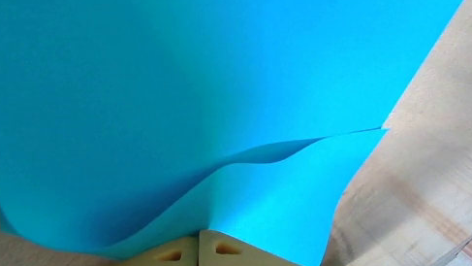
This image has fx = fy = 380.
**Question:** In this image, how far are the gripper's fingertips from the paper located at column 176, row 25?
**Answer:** 2.4 inches

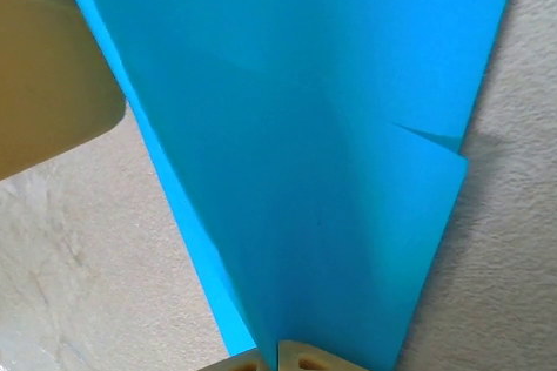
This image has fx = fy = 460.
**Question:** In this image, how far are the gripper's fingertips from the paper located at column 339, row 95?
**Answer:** 2.1 inches

